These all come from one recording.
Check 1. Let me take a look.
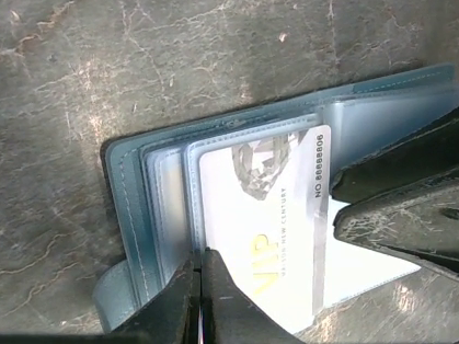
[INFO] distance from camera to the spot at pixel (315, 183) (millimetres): 168
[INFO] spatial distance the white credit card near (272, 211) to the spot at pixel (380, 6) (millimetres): 91
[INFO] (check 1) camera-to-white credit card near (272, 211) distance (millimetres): 159
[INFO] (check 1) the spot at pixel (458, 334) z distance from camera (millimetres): 309
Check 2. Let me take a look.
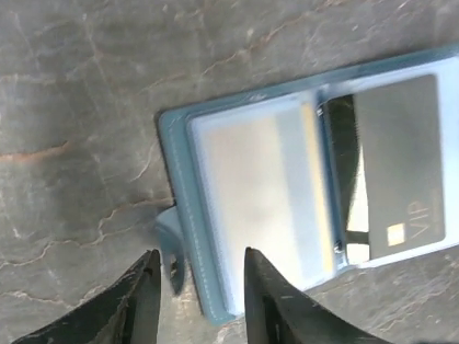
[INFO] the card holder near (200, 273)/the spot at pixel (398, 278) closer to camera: card holder near (200, 273)
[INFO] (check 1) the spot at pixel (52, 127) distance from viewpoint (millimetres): 120
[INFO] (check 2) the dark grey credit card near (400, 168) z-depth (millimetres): 222
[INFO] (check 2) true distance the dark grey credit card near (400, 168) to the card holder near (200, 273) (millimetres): 114
